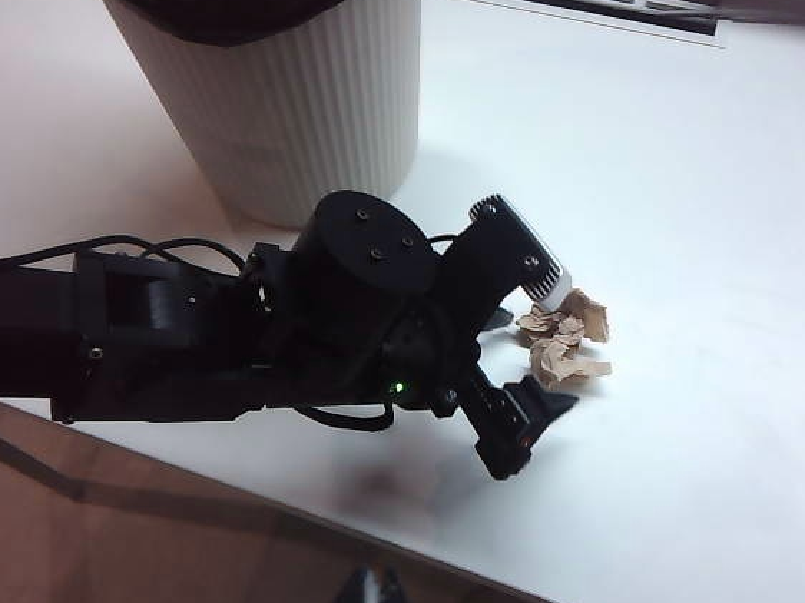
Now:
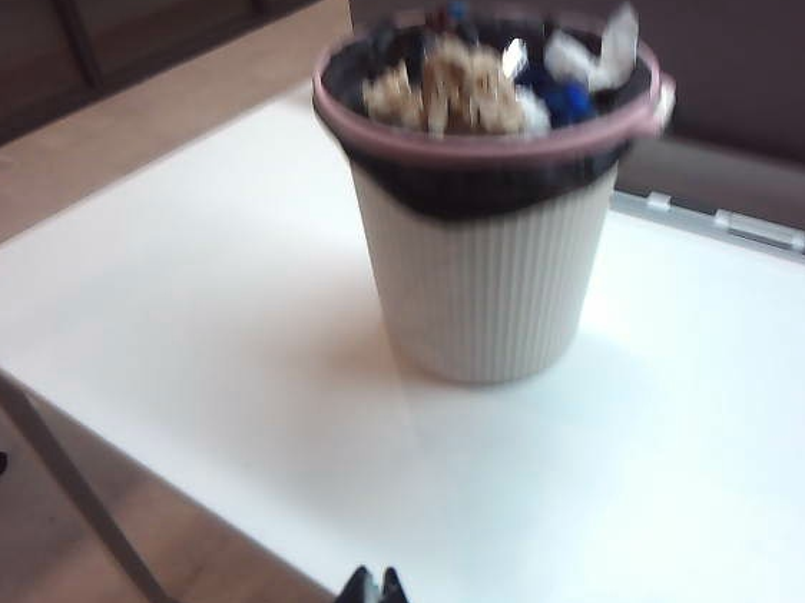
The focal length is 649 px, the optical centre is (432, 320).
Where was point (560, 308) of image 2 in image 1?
[391, 125]
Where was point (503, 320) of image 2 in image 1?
[328, 150]
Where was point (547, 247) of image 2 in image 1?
[356, 56]
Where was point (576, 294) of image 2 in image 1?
[406, 106]
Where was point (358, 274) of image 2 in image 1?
[164, 114]
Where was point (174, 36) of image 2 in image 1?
out of view
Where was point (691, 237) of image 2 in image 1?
[529, 15]
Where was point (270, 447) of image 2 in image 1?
hidden
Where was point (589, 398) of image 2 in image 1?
[439, 218]
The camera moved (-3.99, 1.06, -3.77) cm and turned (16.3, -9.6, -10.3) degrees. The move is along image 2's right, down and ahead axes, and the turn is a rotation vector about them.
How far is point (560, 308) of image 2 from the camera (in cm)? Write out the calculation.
Same point in image 1: (391, 125)
Lens distortion: small
Corrected for the turn = (391, 125) rotated by (-16.3, 9.6, 10.3) degrees = (518, 320)
Disparity in x = 518 - 560 = -42 px
Pixels from centre = 518 - 432 = 86 px
Depth = (focal length * move right - pixels from centre * move ahead) / disparity = (649 * (-3.99) - 86 * (-3.77)) / (-42) = (-2589.51 - (-324.22)) / (-42) = -2265.29 / (-42) = 53.9 cm
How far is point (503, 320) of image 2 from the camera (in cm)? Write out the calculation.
Same point in image 1: (328, 150)
Lens distortion: small
Corrected for the turn = (328, 150) rotated by (-16.3, 9.6, 10.3) degrees = (454, 333)
Disparity in x = 454 - 503 = -49 px
Pixels from centre = 454 - 432 = 22 px
Depth = (focal length * move right - pixels from centre * move ahead) / disparity = (649 * (-3.99) - 22 * (-3.77)) / (-49) = (-2589.51 - (-82.94)) / (-49) = -2506.57 / (-49) = 51.2 cm
